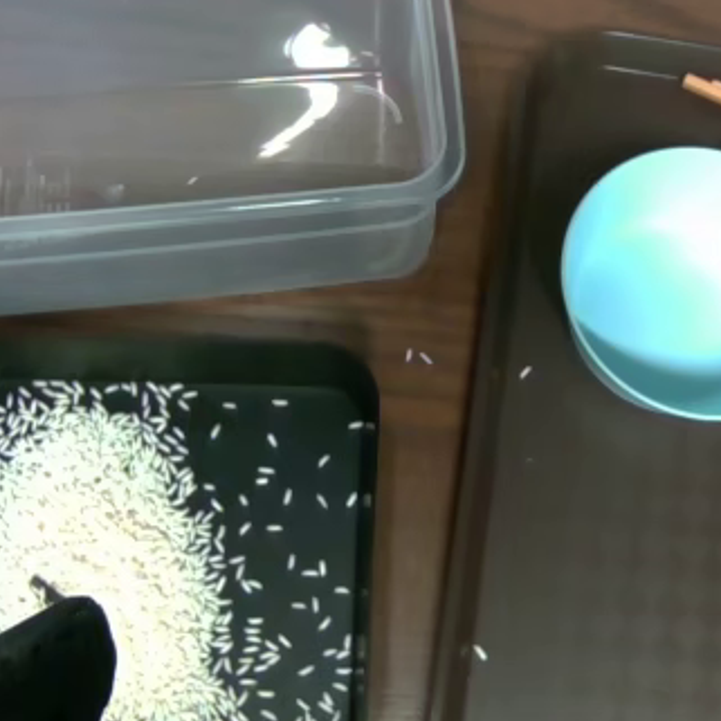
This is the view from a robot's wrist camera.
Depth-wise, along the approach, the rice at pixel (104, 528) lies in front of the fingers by 0.18 meters.
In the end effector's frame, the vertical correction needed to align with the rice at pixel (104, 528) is 0.12 meters down.
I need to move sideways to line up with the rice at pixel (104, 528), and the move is 0.15 meters to the left.
